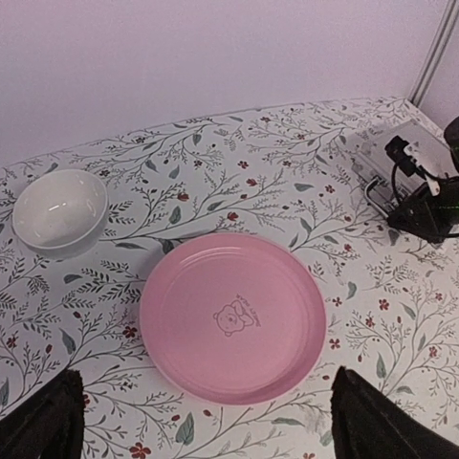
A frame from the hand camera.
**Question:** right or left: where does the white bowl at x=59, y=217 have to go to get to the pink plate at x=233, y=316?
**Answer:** right

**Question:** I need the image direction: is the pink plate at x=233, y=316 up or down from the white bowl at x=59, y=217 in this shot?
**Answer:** down

